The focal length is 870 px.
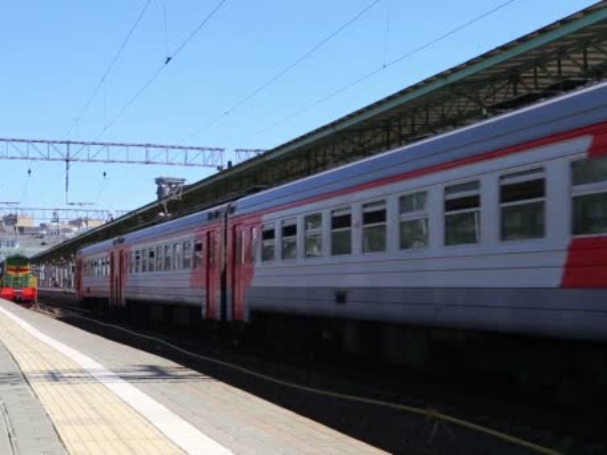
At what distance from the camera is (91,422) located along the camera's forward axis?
7783 mm

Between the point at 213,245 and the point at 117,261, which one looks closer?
the point at 213,245

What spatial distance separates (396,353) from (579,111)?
15.0 ft

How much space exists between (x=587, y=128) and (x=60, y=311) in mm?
33985

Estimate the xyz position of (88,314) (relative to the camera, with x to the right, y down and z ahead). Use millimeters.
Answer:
(-8614, 3495, 34447)

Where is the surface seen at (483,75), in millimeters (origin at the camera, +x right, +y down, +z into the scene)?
(3416, -2889, 16547)

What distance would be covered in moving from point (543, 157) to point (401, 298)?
293cm

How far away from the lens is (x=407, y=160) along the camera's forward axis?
1022 cm

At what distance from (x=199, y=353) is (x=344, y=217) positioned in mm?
5797

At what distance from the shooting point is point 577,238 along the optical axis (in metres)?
7.46

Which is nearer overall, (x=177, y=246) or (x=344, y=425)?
(x=344, y=425)

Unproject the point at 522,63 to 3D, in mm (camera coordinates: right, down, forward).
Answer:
(3953, -2970, 15791)

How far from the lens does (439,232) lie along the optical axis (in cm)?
951

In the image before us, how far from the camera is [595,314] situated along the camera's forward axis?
716 cm

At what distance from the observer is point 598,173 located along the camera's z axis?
23.9ft

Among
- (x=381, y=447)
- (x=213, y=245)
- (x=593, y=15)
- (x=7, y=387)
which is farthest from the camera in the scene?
(x=213, y=245)

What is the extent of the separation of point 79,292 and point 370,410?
100.0ft

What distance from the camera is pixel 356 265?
11.4 metres

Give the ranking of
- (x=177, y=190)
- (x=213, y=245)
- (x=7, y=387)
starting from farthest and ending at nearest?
1. (x=177, y=190)
2. (x=213, y=245)
3. (x=7, y=387)

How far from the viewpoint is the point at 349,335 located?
40.4 ft

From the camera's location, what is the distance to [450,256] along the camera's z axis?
9308 mm

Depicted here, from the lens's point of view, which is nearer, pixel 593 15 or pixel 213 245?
pixel 593 15

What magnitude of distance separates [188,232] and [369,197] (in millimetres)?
9442
